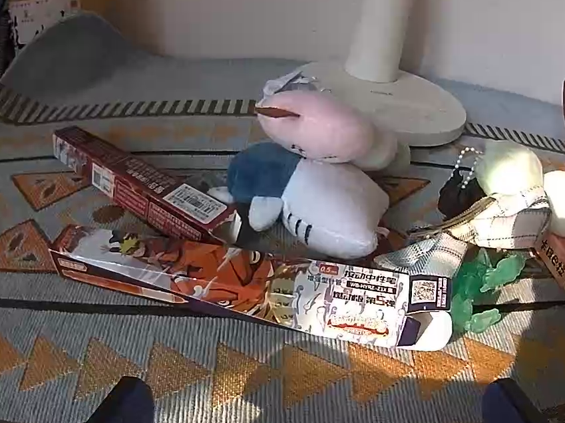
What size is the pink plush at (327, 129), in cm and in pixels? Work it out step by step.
Real size ≈ 5.2 cm
Edges: (263, 99), (370, 150)
Apparent size = √((370 − 263)² + (150 − 99)²) = 119 px
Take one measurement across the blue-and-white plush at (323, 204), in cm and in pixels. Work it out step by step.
Real size ≈ 7.2 cm
Edges: (228, 170), (377, 224)
Apparent size = √((377 − 228)² + (224 − 170)²) = 158 px
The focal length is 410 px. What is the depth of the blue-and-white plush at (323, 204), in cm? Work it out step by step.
Depth = focal length × real size ÷ apparent size = 410 × 7.2 ÷ 158 = 18.7 cm
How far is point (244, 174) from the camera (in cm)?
18.2
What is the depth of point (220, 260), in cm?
15.9
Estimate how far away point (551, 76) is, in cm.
41.1
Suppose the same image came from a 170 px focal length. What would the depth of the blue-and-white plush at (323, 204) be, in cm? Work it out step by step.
Depth = focal length × real size ÷ apparent size = 170 × 7.2 ÷ 158 = 7.7 cm
